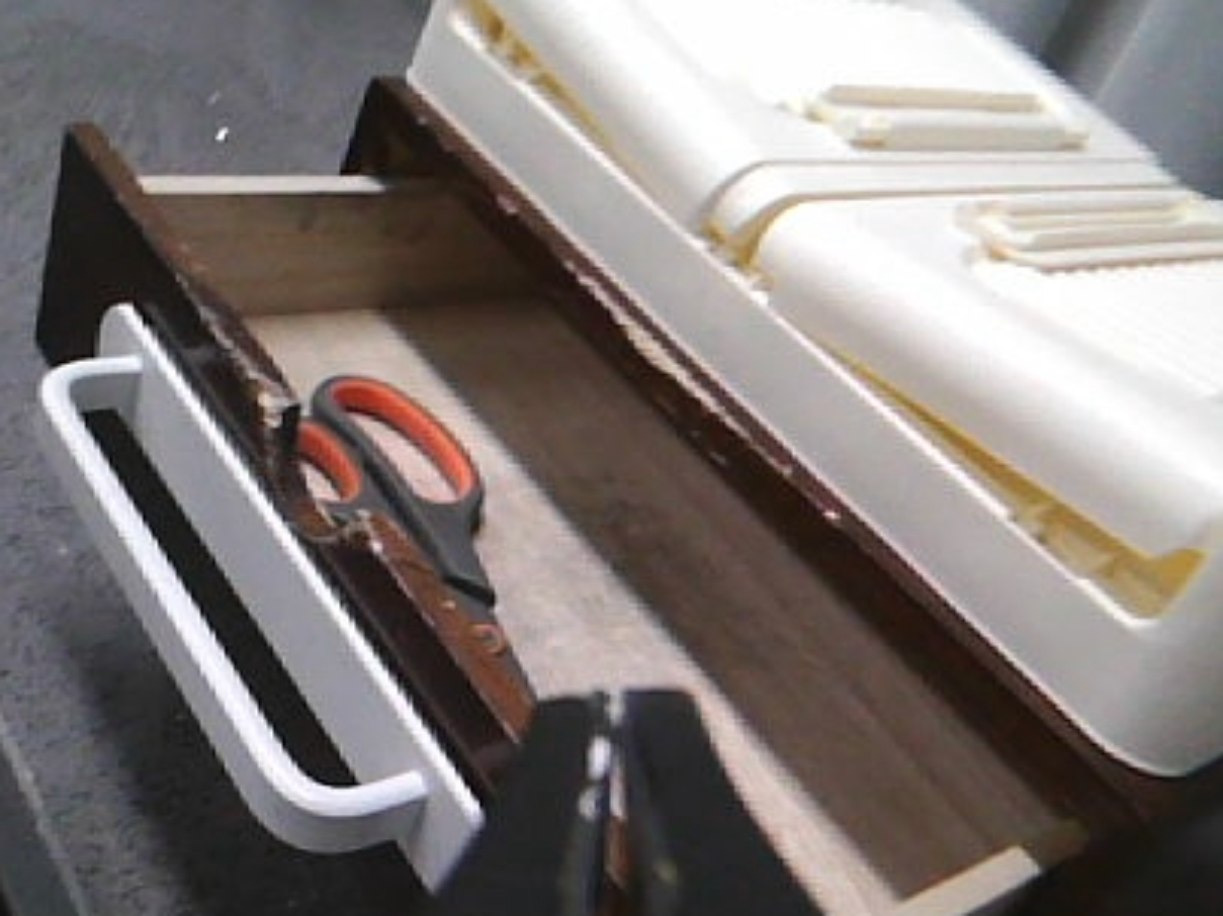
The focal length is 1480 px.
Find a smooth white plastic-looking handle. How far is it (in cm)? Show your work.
Position in the image: (411, 799)
Opposite edges: (171, 667), (313, 569)
Size in the image = √((313 - 171)² + (667 - 569)²) = 173 px
Actual size ≈ 3.8 cm
Distance from the camera = focal length · actual size / size in the image = 1480 · 3.8 / 173 = 32.5 cm
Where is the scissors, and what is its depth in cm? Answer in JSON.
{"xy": [338, 441], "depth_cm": 45.6}
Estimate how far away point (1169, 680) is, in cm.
32.6
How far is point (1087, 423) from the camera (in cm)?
34.0
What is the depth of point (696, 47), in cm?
45.8
